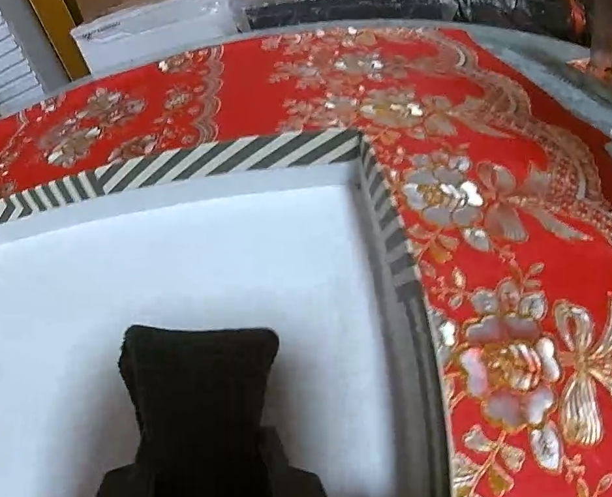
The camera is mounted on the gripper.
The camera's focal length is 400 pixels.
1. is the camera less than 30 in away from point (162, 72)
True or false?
true
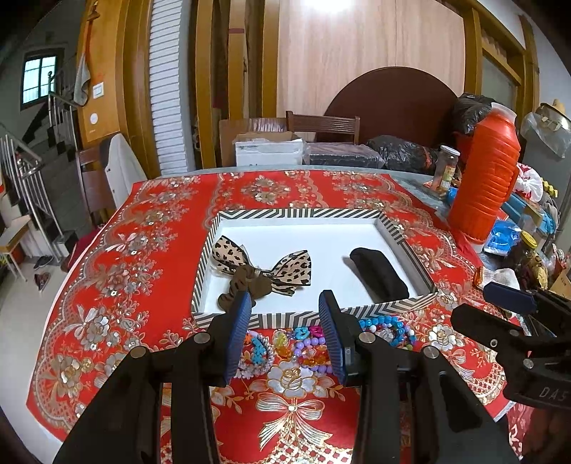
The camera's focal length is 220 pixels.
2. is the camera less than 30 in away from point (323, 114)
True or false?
false
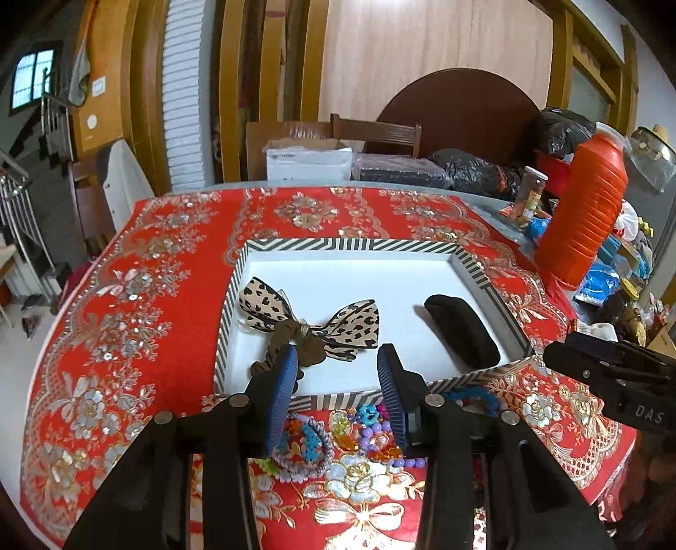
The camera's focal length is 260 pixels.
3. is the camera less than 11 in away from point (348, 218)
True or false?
false
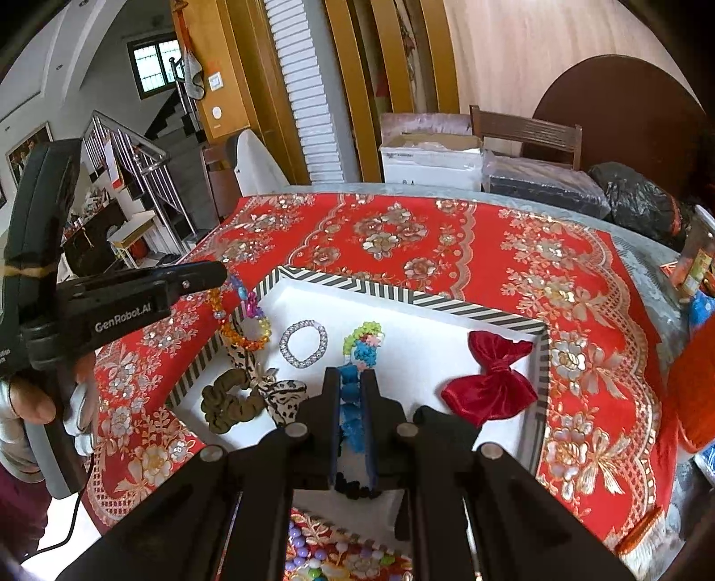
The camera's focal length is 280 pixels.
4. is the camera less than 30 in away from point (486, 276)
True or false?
true
